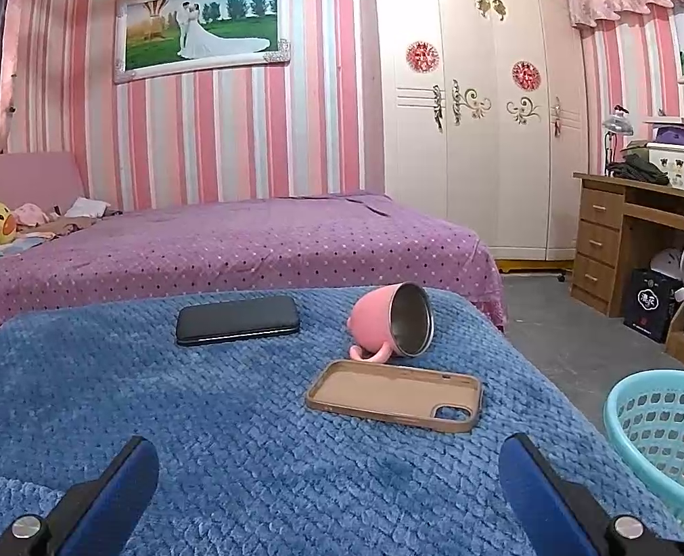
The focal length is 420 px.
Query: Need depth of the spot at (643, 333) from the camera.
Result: 1.68 m
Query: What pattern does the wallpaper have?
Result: Vertical stripes
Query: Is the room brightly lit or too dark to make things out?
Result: Brightly lit
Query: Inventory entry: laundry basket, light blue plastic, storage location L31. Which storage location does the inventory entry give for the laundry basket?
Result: The entry gives storage location L31.
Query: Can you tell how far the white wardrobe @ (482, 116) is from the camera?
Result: 2.47 m
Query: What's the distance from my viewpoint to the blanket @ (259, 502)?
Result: 0.24 m
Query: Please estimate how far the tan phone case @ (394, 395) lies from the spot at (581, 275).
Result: 2.27 m
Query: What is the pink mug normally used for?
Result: Drinking
